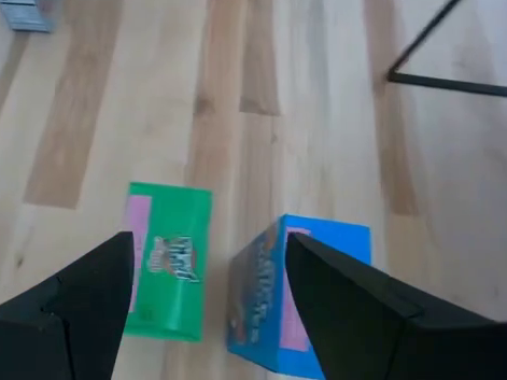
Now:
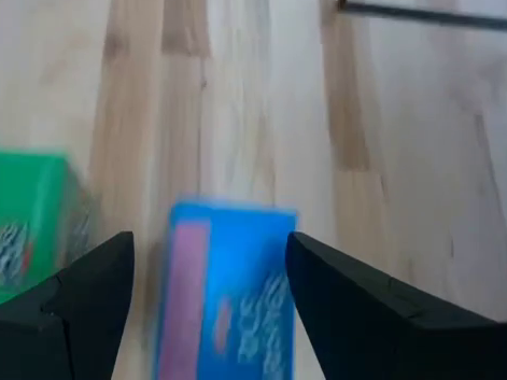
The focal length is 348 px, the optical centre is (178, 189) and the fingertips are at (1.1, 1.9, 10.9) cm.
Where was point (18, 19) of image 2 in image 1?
[127, 84]
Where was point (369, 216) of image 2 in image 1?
[419, 255]
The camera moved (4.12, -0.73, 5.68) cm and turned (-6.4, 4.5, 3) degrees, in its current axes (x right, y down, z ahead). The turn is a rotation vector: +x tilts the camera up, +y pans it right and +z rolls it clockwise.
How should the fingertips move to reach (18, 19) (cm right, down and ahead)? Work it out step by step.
Match in image 1: (127, 84)
Lens distortion: small
Corrected for the turn = (127, 84) rotated by (6.4, -4.5, -3) degrees = (89, 42)
Disparity in x = 89 - 18 = 71 px
Pixels from centre = 89 - 178 = -89 px
Depth = (focal length * move right - pixels from centre * move ahead) / disparity = (348 * 4.12 - (-89) * 5.68) / 71 = (1433.76 - (-505.52)) / 71 = 1939.28 / 71 = 27.3 cm
Right of the camera = (x - centre x) * depth / focal length = (18 - 178) * 27.3 / 348 = -12.6 cm
Down from the camera = (y - centre y) * depth / focal length = (19 - 189) * 27.3 / 348 = -13.3 cm
From the fingertips = (right, down, depth) - fingertips = (-12.6, -13.3, 27.3) - (1.1, 1.9, 10.9) = (-13.7, -15.2, 16.4) cm
Between the fingers? no
